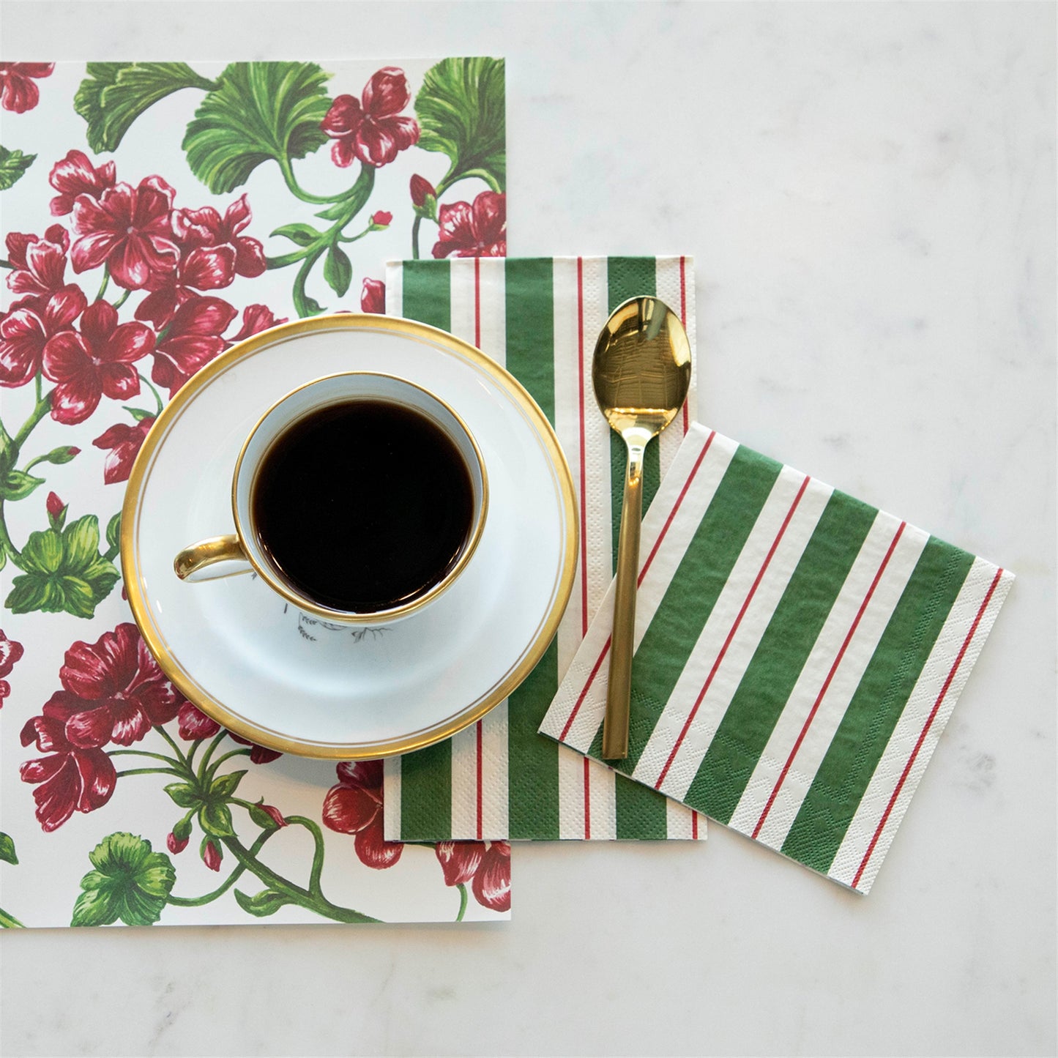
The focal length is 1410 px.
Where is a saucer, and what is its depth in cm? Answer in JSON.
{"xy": [311, 653], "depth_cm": 48.9}
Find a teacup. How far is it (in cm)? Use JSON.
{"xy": [351, 501], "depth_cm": 46.8}
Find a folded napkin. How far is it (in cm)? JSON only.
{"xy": [559, 380], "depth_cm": 53.1}
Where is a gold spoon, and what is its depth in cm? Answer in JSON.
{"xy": [639, 418], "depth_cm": 52.7}
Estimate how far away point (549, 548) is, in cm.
49.1
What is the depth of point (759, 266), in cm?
55.2
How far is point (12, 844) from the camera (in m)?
0.518
